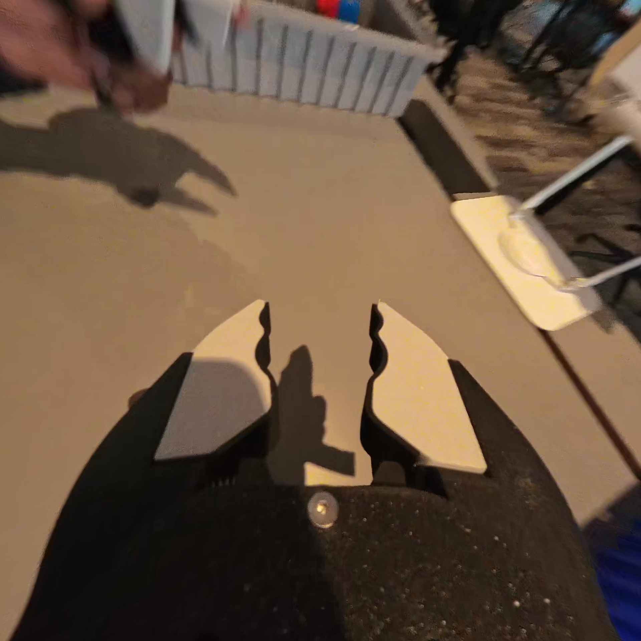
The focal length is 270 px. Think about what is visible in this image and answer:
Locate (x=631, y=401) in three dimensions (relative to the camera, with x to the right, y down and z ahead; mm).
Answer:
(388, 101, 335)

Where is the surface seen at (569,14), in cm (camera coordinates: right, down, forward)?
(256.8, -314.9, 277.1)

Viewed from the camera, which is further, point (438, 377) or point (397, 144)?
point (397, 144)

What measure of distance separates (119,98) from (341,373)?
0.269 m

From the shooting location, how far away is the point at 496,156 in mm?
2257

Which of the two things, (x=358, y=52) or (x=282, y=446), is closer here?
(x=282, y=446)

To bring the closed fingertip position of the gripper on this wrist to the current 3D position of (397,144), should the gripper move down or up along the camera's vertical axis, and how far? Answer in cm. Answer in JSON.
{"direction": "up", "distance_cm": 28.7}

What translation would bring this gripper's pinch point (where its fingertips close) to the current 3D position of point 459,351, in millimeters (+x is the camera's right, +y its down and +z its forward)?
(153, 43, 153)

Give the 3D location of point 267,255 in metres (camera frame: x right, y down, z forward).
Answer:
(-0.056, -0.069, 0.285)

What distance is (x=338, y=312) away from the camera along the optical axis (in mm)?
278

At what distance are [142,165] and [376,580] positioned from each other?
383 millimetres

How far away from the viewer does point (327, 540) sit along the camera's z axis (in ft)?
0.151

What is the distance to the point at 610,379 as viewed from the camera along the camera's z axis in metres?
0.342

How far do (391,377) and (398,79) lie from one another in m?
0.537

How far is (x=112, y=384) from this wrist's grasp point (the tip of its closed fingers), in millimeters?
172

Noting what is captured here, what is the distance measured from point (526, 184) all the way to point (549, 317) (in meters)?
2.530

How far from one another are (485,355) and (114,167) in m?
0.449

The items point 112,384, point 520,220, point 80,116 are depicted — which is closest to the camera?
point 112,384

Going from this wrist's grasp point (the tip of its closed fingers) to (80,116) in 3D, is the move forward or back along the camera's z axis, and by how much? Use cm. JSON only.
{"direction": "forward", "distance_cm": 15.3}

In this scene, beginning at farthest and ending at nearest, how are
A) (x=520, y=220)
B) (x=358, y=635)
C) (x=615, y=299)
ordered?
(x=615, y=299) > (x=520, y=220) > (x=358, y=635)

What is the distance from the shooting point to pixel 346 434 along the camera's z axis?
0.747 feet

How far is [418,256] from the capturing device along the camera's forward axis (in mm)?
346

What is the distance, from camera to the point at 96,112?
1.006 ft

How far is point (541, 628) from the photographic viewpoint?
0.038 metres

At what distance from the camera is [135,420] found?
0.069m

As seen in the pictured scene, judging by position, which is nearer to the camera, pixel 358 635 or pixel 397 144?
pixel 358 635

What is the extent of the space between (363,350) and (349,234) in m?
0.150
